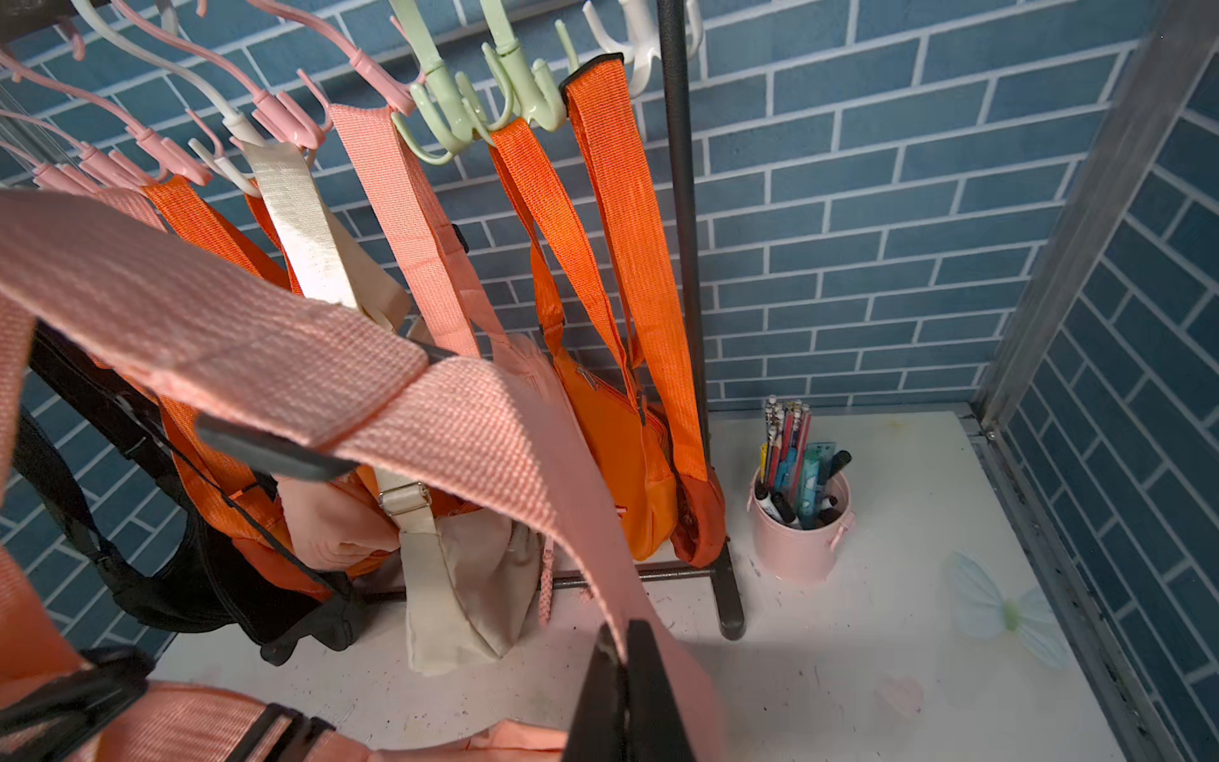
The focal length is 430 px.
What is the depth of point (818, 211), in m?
0.480
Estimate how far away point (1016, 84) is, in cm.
37.8
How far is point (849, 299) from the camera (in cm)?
54.6
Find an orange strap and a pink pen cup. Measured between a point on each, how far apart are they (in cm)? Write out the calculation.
Orange strap: at (594, 91), depth: about 25.9 cm
Pink pen cup: at (793, 551), depth: about 44.4 cm
Offset in the image plane: about 37.8 cm
Depth offset = 44.4 - 25.9 = 18.5 cm
Straight-line distance = sqrt(offset in the image plane^2 + depth offset^2) = sqrt(37.8^2 + 18.5^2) = 42.1 cm
